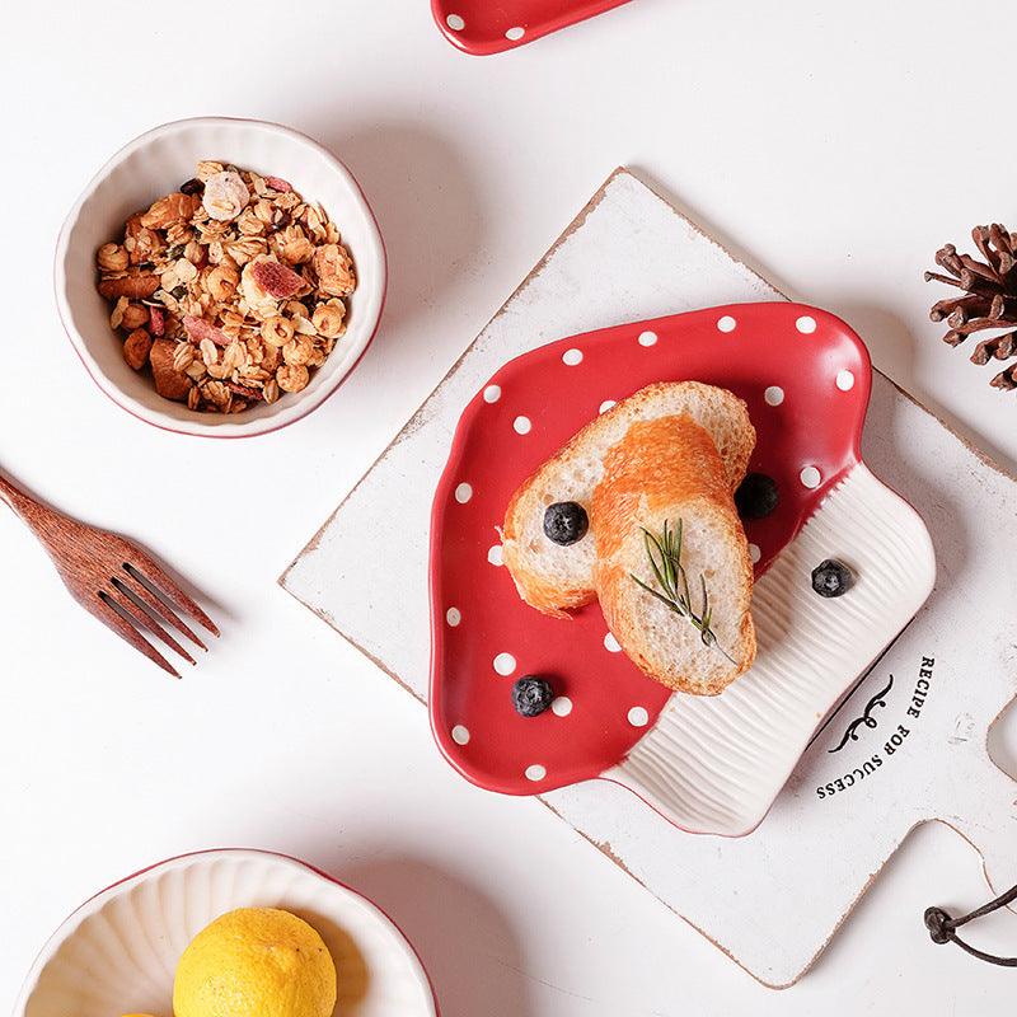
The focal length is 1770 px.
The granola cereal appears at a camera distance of 62.5 centimetres.
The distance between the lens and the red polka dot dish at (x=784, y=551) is 63.6 centimetres.
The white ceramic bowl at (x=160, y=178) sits 63.1 centimetres from the camera.
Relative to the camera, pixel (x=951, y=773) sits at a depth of 64.9 centimetres.
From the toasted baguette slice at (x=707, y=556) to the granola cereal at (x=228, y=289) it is 19.3 centimetres.
